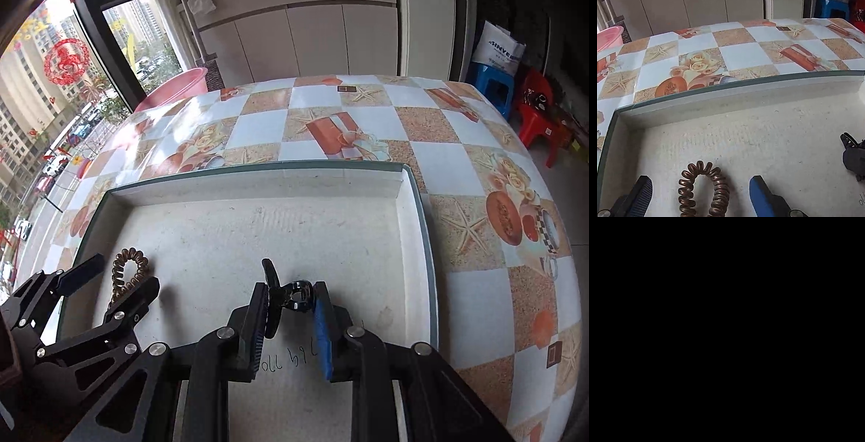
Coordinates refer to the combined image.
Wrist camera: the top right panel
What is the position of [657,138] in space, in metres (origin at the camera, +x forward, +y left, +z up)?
(0.163, 0.071, -0.028)

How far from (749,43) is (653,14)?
1.169m

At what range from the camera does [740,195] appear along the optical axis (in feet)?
0.408

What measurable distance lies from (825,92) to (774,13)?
1223mm

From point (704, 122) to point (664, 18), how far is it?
1.289 meters

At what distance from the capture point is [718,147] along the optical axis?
0.154m

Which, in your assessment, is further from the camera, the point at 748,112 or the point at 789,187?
the point at 748,112

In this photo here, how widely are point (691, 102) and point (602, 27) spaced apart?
138.1 cm

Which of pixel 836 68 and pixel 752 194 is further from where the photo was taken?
pixel 836 68

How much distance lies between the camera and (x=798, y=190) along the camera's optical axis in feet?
0.406

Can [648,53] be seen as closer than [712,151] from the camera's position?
No

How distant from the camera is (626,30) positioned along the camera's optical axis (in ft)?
3.432

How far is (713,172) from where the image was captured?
0.417ft

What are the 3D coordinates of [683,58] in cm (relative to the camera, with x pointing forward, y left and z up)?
(26.4, 7.0, 7.9)

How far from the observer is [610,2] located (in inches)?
35.09

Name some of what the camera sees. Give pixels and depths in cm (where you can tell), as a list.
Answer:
- coiled hair tie [703,203]
- white tray [787,98]: 18.2 cm

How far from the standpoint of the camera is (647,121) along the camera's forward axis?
0.542 ft

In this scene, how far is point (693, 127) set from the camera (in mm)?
169
